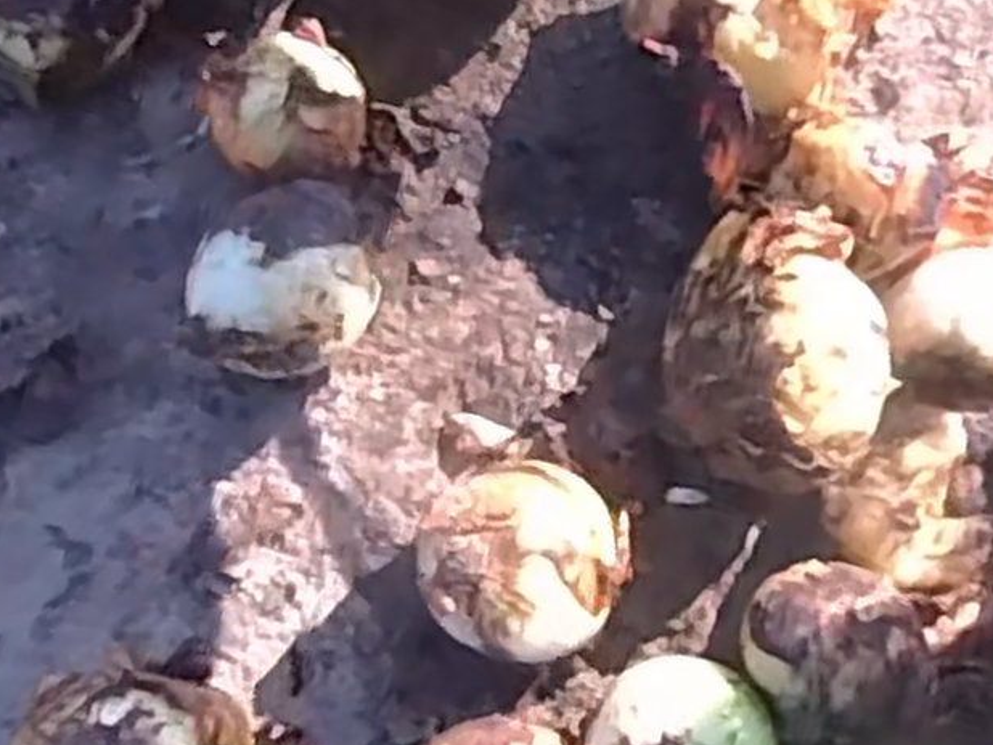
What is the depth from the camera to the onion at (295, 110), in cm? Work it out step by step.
Edges: (201, 103), (369, 104)
Real size across the line of sight ≈ 5.8 cm
Size in the image = √((369 − 201)² + (104 − 103)²) = 168 px
Focal length ≈ 1280 px
Depth = focal length × real size / size in the image = 1280 × 5.8 / 168 = 44.2 cm
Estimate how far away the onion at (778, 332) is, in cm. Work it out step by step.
Edges: (776, 202), (776, 494)
Real size across the line of sight ≈ 9.4 cm
Size in the image = 494 − 202 = 292 px
Depth = focal length × real size / size in the image = 1280 × 9.4 / 292 = 41.2 cm
